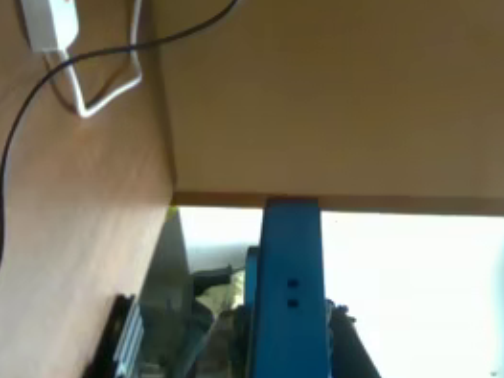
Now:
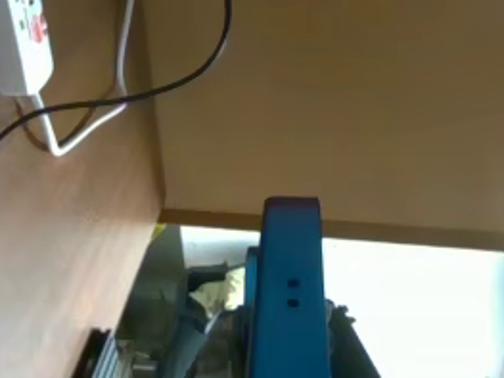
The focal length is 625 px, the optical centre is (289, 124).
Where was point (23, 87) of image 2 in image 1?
[54, 42]
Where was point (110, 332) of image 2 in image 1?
[134, 298]
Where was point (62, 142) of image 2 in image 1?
[87, 104]
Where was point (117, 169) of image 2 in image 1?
[134, 144]
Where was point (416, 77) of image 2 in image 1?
[417, 47]
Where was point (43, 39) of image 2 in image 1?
out of view
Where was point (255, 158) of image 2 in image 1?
[264, 135]
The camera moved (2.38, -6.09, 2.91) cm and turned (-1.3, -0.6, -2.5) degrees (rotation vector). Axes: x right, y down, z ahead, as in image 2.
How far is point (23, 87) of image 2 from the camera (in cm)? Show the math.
Match in image 1: (54, 42)
Lens distortion: small
Corrected for the turn = (54, 42) rotated by (1.3, 0.6, 2.5) degrees = (65, 18)
Disparity in y = 18 - 87 = -69 px
Pixels from centre = 18 - 124 = -106 px
Depth = (focal length · move down - pixels from centre · move ahead) / disparity = (625 · (-6.09) - (-106) · 2.91) / (-69) = (-3806.25 - (-308.46)) / (-69) = -3497.79 / (-69) = 50.7 cm
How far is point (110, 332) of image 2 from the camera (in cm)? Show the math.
Match in image 1: (134, 298)
Lens distortion: small
Corrected for the turn = (134, 298) rotated by (1.3, 0.6, 2.5) degrees = (135, 276)
Disparity in y = 276 - 332 = -56 px
Pixels from centre = 276 - 124 = 152 px
Depth = (focal length · move down - pixels from centre · move ahead) / disparity = (625 · (-6.09) - 152 · 2.91) / (-56) = (-3806.25 - 442.32) / (-56) = -4248.57 / (-56) = 75.9 cm
